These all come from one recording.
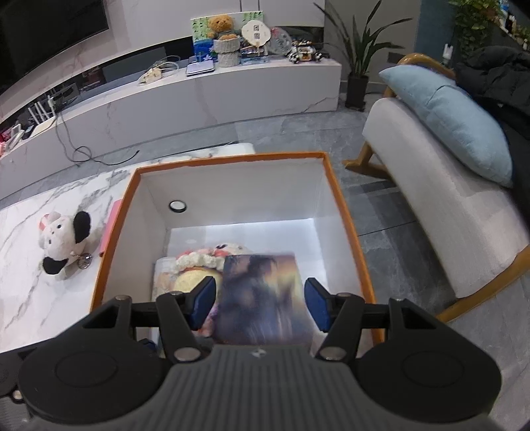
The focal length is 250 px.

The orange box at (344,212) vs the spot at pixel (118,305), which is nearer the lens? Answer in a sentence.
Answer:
That's the spot at pixel (118,305).
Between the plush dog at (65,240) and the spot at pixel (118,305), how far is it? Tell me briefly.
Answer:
~29.7 centimetres
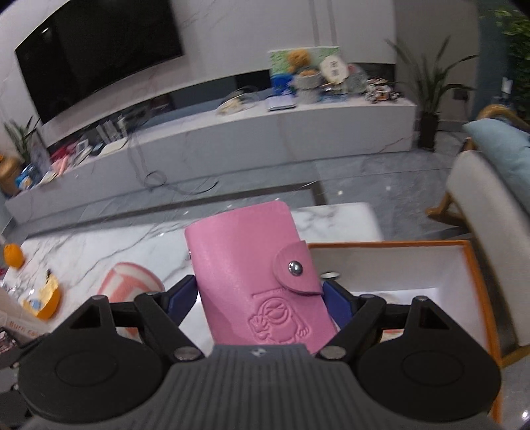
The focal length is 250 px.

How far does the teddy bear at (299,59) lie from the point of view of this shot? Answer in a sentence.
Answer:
It's roughly 105.7 centimetres from the lens.
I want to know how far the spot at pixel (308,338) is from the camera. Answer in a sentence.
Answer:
That's 11.3 centimetres.
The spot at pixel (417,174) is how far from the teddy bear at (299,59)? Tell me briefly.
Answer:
Estimated: 85.1 centimetres.
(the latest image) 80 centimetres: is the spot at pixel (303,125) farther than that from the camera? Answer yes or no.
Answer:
Yes
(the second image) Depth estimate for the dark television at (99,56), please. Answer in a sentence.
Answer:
The depth is 92.4 centimetres.
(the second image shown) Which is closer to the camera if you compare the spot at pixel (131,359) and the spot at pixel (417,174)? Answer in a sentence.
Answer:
I'd say the spot at pixel (131,359).
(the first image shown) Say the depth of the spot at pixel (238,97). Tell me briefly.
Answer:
115.8 centimetres from the camera.
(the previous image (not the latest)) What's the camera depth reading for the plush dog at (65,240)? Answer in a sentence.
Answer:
It's about 27.0 centimetres away.
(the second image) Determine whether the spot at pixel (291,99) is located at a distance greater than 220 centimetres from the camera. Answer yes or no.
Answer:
No
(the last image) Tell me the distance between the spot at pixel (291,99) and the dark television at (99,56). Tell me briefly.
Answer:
Roughly 114.3 centimetres in a straight line.
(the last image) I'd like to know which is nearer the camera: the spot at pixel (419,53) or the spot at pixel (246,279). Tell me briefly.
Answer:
The spot at pixel (246,279).
